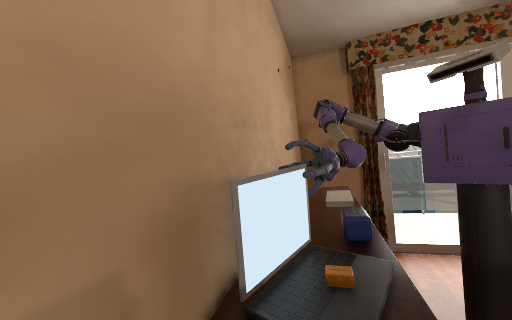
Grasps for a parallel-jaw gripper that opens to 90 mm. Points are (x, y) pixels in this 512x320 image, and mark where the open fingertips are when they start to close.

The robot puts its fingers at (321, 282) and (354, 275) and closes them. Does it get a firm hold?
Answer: Yes

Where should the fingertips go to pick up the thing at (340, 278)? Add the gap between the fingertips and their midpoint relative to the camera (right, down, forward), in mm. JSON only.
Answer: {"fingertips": [[323, 283], [358, 284]], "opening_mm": 77, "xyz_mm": [192, 280, 473]}

